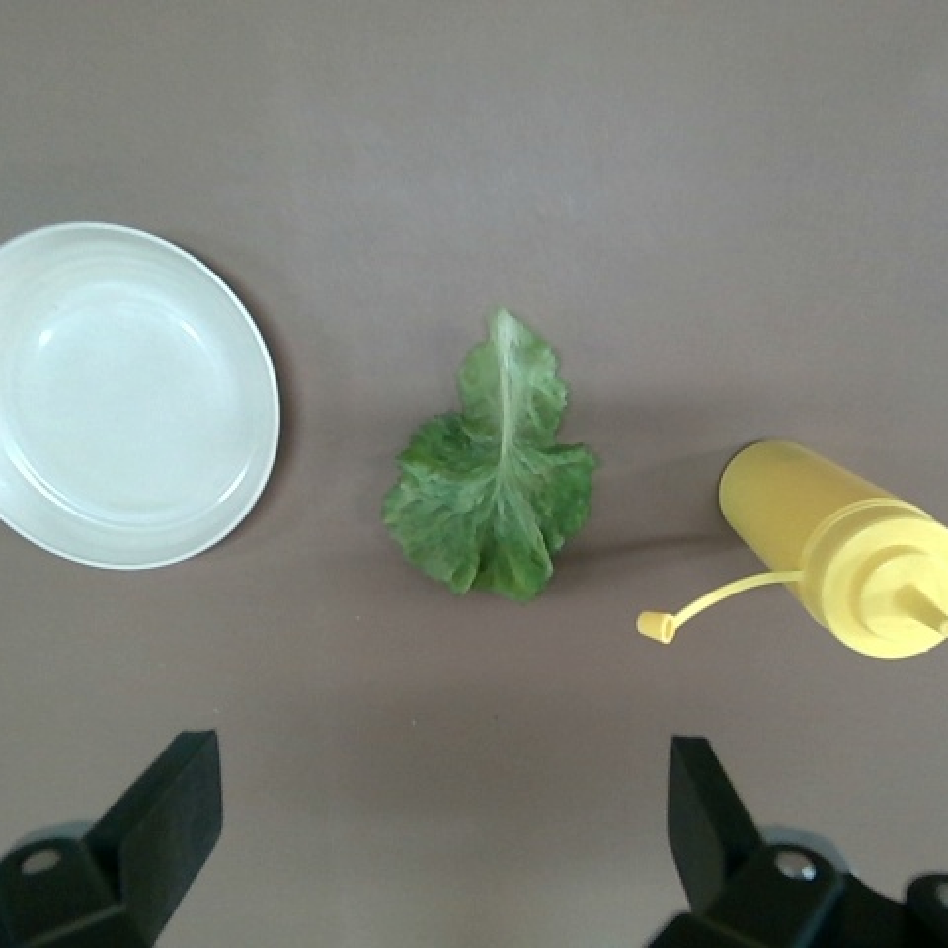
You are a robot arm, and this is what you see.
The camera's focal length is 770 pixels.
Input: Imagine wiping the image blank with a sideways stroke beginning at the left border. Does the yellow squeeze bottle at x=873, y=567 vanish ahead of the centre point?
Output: No.
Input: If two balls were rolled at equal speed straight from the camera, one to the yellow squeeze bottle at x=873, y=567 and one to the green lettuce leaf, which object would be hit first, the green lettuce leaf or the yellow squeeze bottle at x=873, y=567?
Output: The yellow squeeze bottle.
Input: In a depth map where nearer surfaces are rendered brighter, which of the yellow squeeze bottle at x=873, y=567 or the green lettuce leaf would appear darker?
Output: The green lettuce leaf.
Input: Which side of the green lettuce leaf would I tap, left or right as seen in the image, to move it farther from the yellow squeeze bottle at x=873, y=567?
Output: Right.
